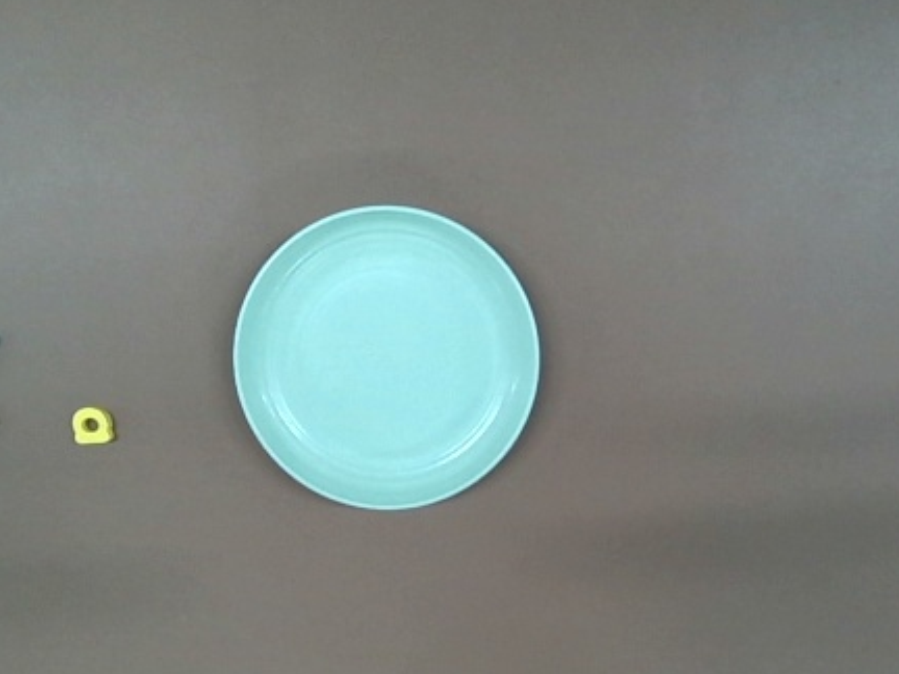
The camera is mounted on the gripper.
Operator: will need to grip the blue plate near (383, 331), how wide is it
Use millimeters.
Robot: About 198 millimeters
